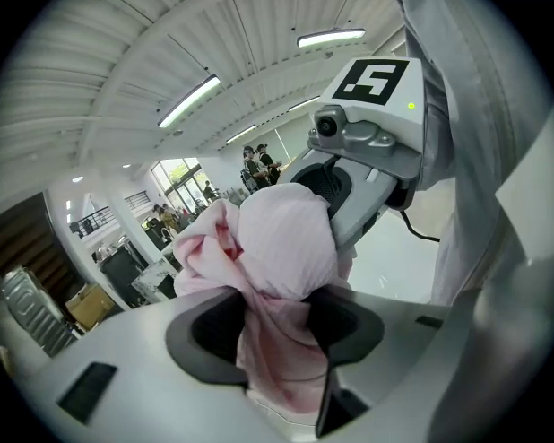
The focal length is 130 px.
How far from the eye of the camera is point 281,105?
3.464m

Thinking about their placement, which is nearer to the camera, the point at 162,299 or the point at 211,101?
the point at 162,299

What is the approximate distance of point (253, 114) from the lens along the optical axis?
357.8 centimetres

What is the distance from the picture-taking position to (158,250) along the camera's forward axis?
1833 mm

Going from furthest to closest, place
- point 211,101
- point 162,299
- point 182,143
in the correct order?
1. point 182,143
2. point 211,101
3. point 162,299

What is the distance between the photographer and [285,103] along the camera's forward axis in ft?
11.226

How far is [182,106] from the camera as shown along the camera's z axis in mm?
1352

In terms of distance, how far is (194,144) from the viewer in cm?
355.8

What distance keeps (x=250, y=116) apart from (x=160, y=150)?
2.833 m

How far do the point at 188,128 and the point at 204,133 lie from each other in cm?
79.8

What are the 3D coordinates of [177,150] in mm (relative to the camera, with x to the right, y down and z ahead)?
(-2825, -2022, 3043)

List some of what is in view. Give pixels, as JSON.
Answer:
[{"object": "cloth", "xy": [282, 258]}]

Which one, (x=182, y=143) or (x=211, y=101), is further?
(x=182, y=143)

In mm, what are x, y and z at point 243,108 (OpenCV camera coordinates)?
(-922, -3141, 3064)

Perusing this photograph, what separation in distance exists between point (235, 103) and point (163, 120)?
1.950 m

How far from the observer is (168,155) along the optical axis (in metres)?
2.800

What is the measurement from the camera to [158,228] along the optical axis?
2366 mm

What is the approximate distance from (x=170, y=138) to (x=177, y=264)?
2918mm
